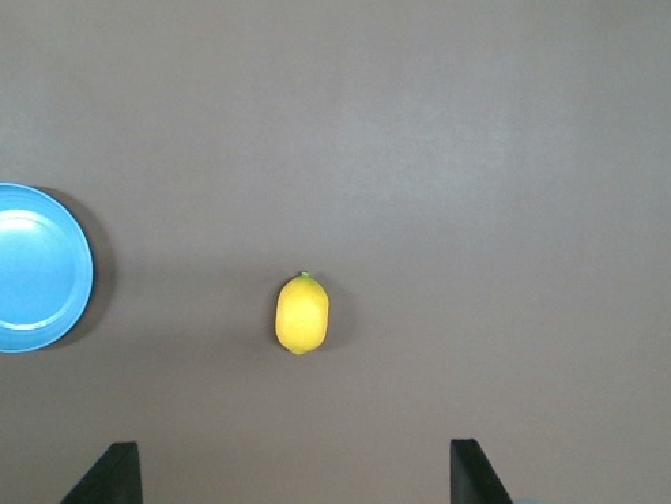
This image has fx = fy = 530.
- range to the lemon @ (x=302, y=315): 565 millimeters
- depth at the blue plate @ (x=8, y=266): 615 millimeters
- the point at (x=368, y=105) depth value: 609 millimeters
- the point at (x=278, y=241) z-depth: 623 millimeters
